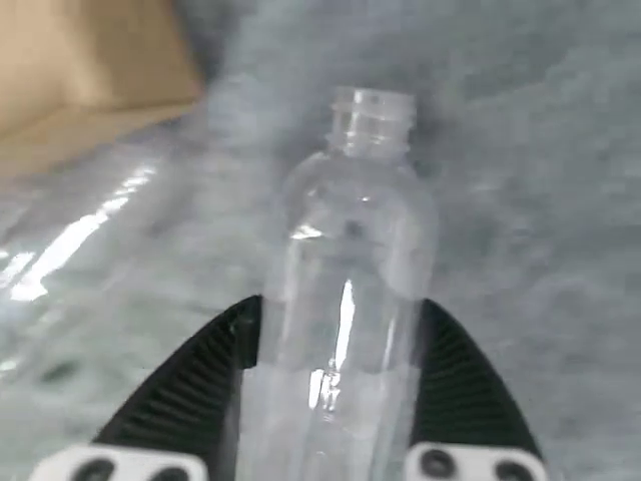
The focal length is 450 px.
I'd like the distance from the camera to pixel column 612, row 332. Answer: 5.6 in
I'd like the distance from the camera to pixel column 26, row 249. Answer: 5.6 in
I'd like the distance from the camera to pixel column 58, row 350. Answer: 6.1 in
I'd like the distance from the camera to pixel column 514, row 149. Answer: 4.8 in
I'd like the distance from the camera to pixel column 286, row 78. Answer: 4.7 in
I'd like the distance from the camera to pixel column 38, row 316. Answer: 5.9 in
